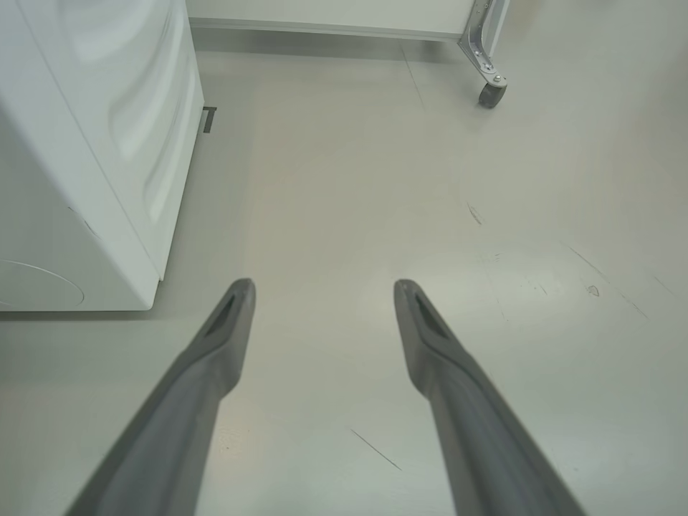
the spot at pixel column 542, row 69 z distance from camera (cm) = 92.8
true distance the spot at pixel column 402, row 140 to the washing machine located at column 67, row 143 (cm) = 55.2
range the spot at pixel column 542, row 69 to the spot at pixel column 340, row 127 (cm) = 59.8
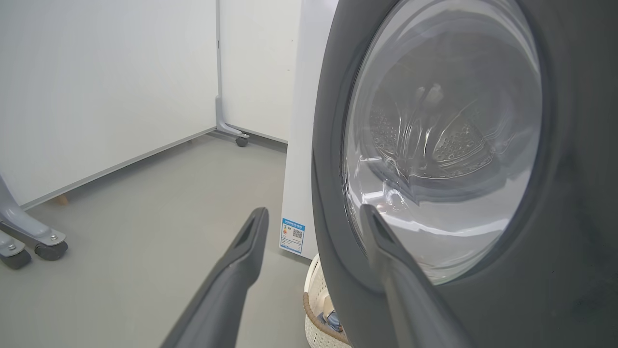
the spot at pixel column 150, row 120 z distance from camera (cm) = 89.0
true distance the spot at pixel column 240, row 145 to the spot at pixel column 150, row 120 (cm) = 44.9
range the spot at pixel column 210, row 158 to the spot at pixel column 239, row 219 (cm) = 46.4
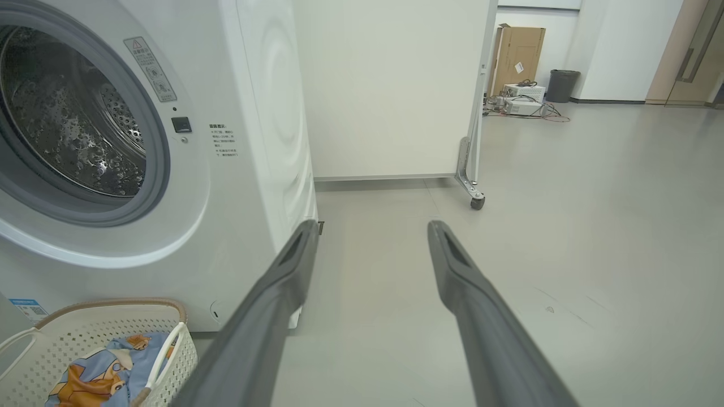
the clothes located at column 97, row 373 z distance from camera (cm) = 43.7
true distance the bin located at column 562, row 85 to the clothes located at column 97, row 373 (cm) = 331.2
range the cardboard box located at column 517, row 56 to the basket located at column 108, row 308 (cm) = 324.5
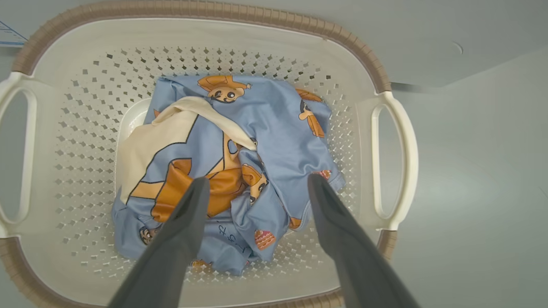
the basket located at column 201, row 10 z distance from camera (cm) = 18.5
true distance the clothes located at column 279, row 130 to the basket located at column 201, row 10 (cm) = 13.0
range the spot at pixel column 364, row 217 to the spot at pixel column 371, row 78 (cm) = 11.9
